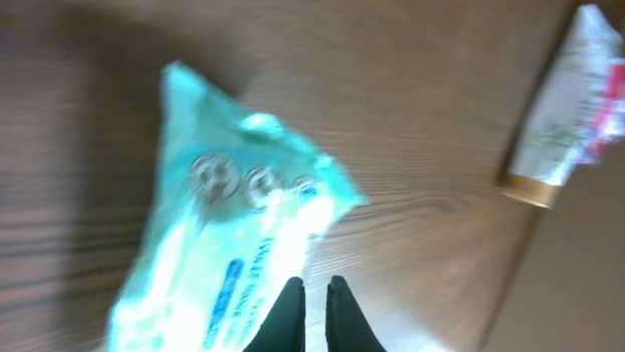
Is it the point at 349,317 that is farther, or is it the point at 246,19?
the point at 246,19

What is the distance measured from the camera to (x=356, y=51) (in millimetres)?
174

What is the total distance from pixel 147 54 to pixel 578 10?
469 millimetres

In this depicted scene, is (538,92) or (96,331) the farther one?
(538,92)

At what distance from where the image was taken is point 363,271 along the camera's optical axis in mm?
256

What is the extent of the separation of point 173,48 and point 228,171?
0.050 metres

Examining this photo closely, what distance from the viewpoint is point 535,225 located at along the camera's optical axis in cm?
62.0

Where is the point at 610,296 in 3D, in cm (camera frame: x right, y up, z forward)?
(50.6, -20.4, 55.5)

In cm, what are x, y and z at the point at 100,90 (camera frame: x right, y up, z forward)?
(-7.0, 2.8, 10.6)

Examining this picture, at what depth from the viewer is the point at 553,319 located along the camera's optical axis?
604 mm

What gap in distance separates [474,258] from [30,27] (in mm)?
474

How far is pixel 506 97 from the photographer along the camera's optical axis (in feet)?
1.061

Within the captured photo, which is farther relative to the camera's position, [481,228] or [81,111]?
[481,228]

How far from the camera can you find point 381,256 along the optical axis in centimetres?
26.6

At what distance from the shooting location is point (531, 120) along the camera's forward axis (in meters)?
0.374

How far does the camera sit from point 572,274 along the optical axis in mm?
595

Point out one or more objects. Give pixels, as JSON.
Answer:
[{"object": "teal packet", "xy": [233, 246]}]

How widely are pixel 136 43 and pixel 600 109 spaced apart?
442mm
